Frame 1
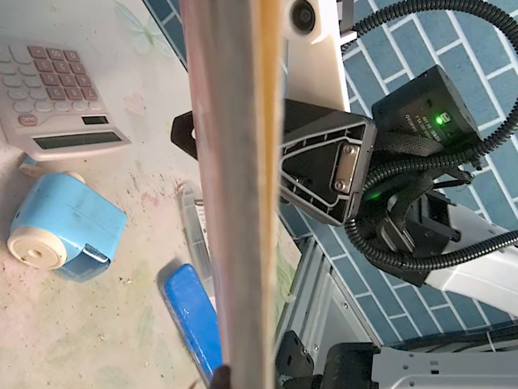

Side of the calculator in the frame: left.
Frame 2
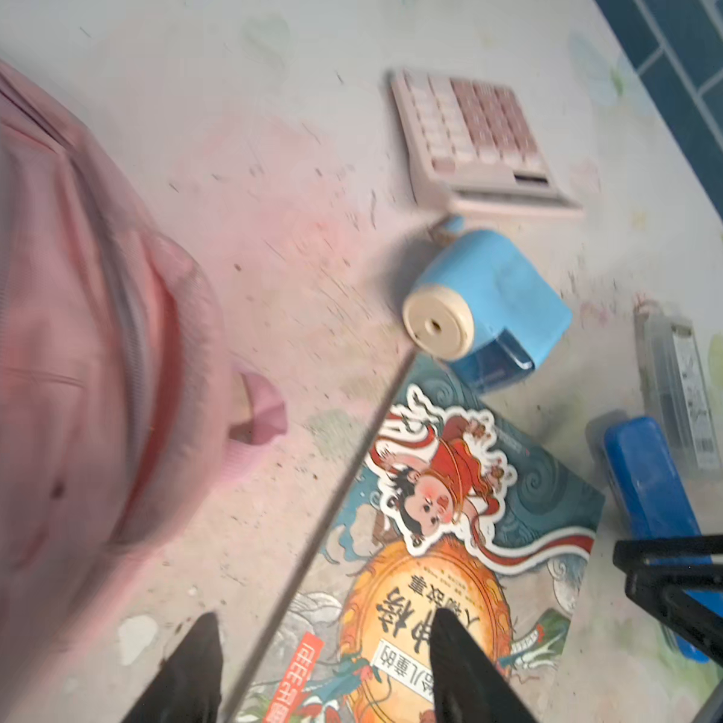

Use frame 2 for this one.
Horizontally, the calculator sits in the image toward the right.
